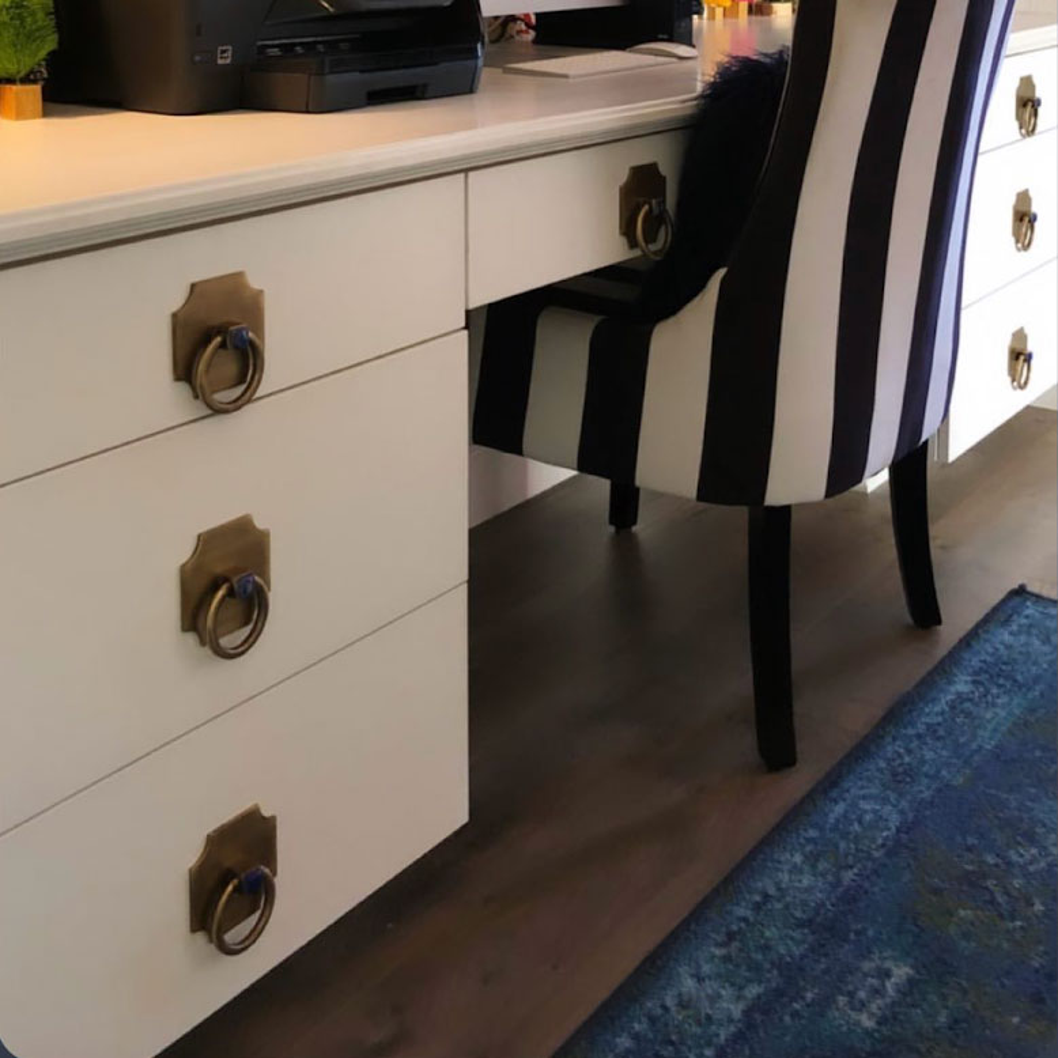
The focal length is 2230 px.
the dark fur throw z-depth ... 3.11 m
